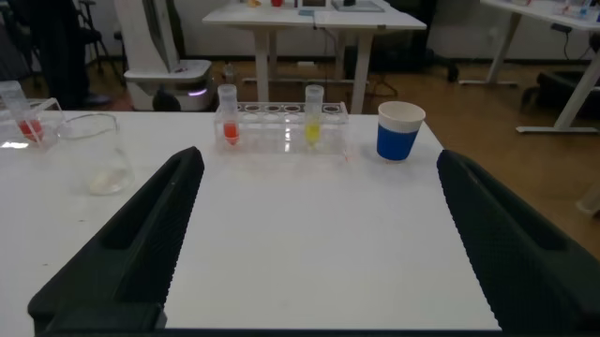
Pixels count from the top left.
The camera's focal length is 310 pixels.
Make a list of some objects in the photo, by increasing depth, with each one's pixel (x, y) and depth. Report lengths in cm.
white table: [365, 241], 41.5 cm
clear glass beaker: [92, 140], 42.5 cm
test tube: [314, 94], 49.7 cm
blue and white cup: [399, 123], 50.2 cm
test tube: [227, 93], 50.8 cm
test tube: [26, 125], 55.6 cm
clear test tube rack: [263, 127], 56.8 cm
white table: [264, 21], 159.4 cm
white robot base: [192, 83], 221.2 cm

